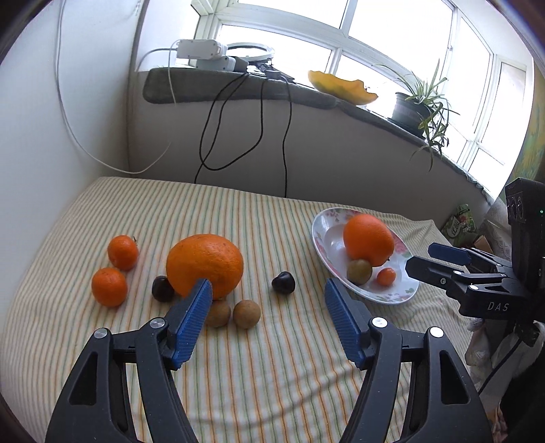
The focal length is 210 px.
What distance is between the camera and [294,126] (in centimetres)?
42.5

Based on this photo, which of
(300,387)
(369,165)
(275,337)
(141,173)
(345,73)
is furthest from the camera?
(345,73)

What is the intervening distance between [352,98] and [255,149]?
26.6cm

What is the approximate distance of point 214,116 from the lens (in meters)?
0.386

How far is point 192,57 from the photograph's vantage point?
1.098 feet

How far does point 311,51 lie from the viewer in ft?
2.834

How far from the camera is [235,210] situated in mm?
307

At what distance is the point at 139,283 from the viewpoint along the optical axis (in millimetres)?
183

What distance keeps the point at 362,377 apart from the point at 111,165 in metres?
0.553

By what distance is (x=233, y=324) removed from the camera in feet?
0.590

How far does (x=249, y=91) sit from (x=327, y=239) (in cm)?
32.7

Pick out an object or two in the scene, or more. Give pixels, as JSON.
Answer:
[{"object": "white power strip", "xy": [199, 49]}, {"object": "green packet", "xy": [462, 227]}]

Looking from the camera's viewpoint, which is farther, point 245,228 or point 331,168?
point 331,168

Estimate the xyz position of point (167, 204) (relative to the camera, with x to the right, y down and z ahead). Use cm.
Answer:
(-14.9, -3.2, 28.2)

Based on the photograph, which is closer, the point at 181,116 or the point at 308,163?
the point at 181,116

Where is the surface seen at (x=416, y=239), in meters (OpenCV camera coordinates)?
(0.326, 0.028, 0.378)

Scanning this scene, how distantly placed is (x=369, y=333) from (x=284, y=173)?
0.467 metres

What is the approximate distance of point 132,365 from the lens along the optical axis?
119 millimetres
